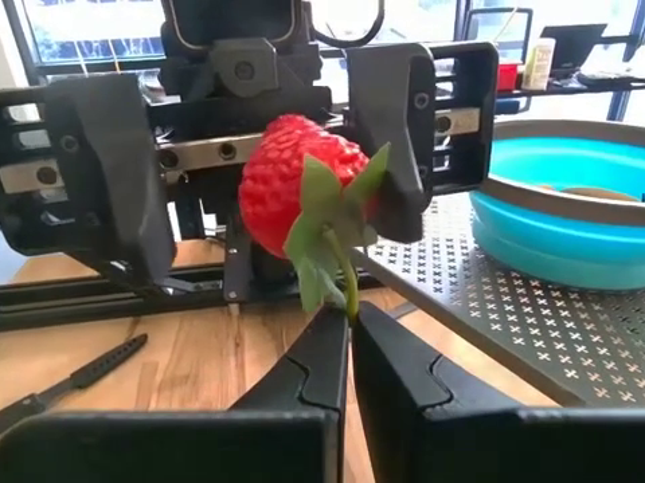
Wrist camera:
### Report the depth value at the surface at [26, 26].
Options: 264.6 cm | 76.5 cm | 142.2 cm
264.6 cm

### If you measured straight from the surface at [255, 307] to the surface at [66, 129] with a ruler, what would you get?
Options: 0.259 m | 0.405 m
0.405 m

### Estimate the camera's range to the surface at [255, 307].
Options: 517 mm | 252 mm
517 mm

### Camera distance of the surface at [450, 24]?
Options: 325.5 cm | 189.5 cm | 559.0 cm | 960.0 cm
325.5 cm

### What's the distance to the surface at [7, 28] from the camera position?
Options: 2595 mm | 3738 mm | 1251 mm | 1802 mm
2595 mm

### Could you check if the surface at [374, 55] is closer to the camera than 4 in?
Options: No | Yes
No

